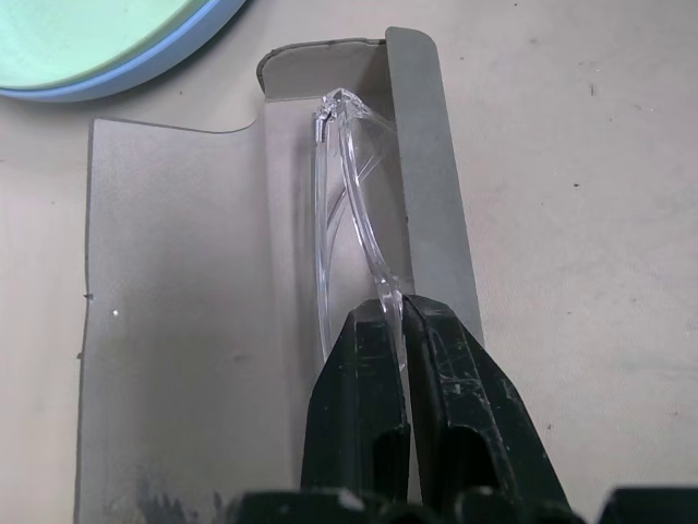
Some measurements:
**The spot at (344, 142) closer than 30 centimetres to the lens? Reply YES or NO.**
YES.

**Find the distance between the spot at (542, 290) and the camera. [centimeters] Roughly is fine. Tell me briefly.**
The spot at (542, 290) has a depth from the camera of 12 centimetres.

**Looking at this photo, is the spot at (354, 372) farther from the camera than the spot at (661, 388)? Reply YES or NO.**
NO.

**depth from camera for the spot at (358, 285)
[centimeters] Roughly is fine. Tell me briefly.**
Looking through the camera, the spot at (358, 285) is about 11 centimetres away.

